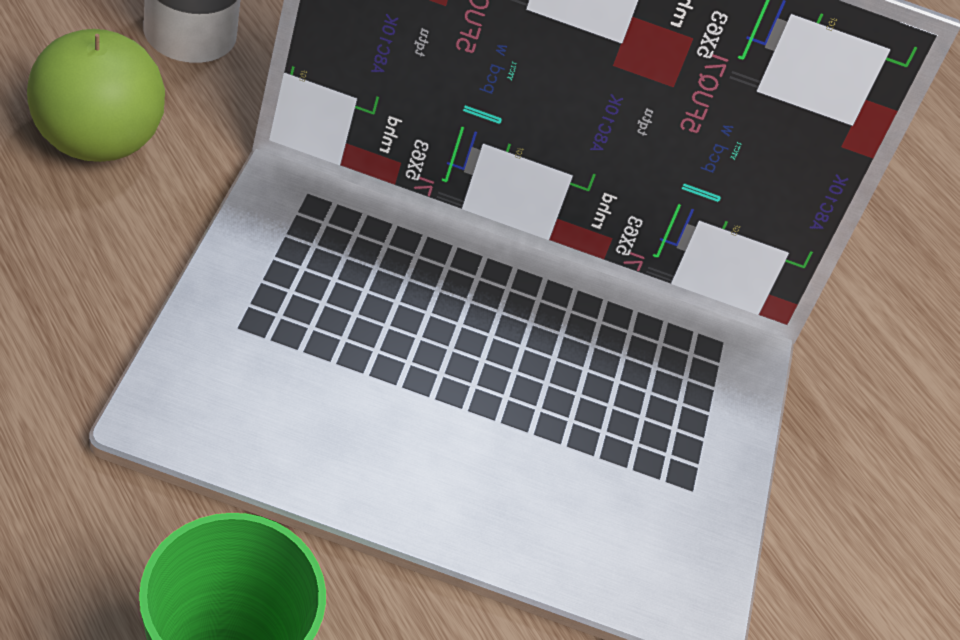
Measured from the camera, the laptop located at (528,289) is 81.6 centimetres away.
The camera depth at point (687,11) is 74.1 centimetres.
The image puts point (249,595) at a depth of 62.3 centimetres.
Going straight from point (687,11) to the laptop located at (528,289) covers 18.4 centimetres.
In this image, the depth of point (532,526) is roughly 71.7 centimetres.
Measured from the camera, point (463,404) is 75.4 centimetres away.
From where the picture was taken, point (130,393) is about 71.4 centimetres away.
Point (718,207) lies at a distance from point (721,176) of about 2.0 centimetres.
